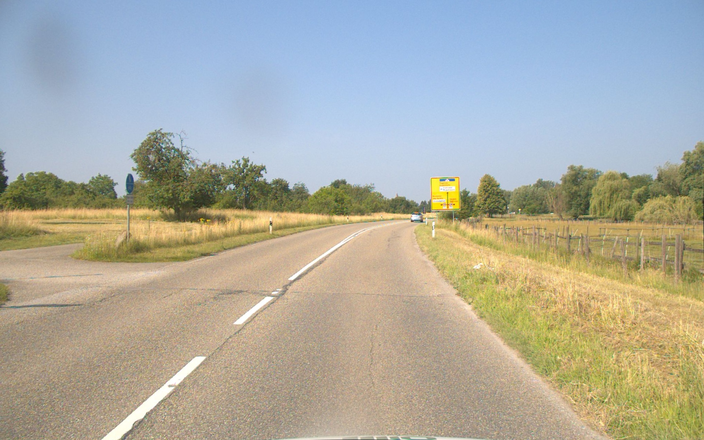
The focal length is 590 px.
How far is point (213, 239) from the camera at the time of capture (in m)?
27.7

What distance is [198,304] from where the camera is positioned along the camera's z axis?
32.5 ft

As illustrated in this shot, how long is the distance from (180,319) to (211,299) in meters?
2.02

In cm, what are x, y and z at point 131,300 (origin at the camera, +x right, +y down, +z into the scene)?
(-390, 138, 1018)

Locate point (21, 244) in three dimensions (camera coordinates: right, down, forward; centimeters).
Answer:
(-1309, 102, 2309)

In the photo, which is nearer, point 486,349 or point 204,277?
point 486,349

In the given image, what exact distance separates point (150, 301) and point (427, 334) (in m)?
5.02

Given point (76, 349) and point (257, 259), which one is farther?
point (257, 259)

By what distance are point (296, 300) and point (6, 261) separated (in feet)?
36.6

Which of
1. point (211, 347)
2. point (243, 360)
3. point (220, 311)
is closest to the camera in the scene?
point (243, 360)

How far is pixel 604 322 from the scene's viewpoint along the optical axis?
8.03m

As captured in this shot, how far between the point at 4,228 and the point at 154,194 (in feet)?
74.1

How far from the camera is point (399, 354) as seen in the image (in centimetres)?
668

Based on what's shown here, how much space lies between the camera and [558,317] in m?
8.76

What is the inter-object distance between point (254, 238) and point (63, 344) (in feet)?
78.8

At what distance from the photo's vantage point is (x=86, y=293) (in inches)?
432

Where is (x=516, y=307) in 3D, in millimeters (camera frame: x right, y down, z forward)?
(2409, 1315, 9018)

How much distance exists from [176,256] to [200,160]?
105ft

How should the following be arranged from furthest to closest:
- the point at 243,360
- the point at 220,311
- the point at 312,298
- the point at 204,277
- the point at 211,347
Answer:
the point at 204,277 → the point at 312,298 → the point at 220,311 → the point at 211,347 → the point at 243,360

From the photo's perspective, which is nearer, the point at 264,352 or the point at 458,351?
the point at 264,352

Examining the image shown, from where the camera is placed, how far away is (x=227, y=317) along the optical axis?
28.4 ft

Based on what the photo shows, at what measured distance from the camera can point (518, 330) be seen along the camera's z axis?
24.7 feet

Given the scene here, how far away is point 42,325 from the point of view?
7973 millimetres
